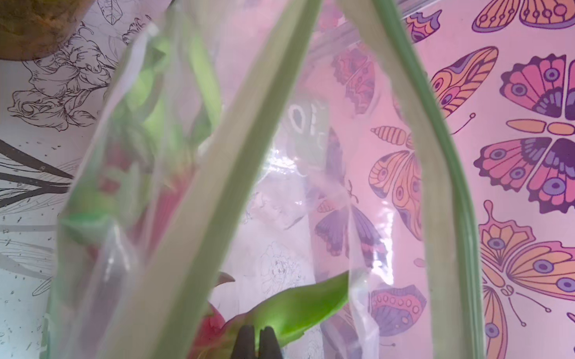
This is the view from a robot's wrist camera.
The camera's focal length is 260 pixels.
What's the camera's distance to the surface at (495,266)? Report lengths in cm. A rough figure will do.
About 48 cm.
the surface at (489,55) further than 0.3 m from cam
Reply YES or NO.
YES.
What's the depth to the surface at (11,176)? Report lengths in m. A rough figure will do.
About 0.21 m.
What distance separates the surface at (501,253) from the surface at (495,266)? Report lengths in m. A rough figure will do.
About 0.02 m.
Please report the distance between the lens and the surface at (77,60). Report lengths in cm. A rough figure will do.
About 28 cm.
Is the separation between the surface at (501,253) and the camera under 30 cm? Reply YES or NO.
NO.
